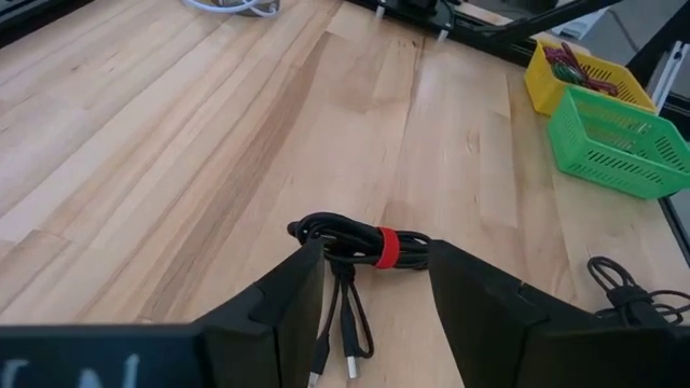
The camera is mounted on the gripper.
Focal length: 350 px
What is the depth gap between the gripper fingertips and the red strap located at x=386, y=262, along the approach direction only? About 12.7 centimeters.
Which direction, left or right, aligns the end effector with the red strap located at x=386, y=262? Right.
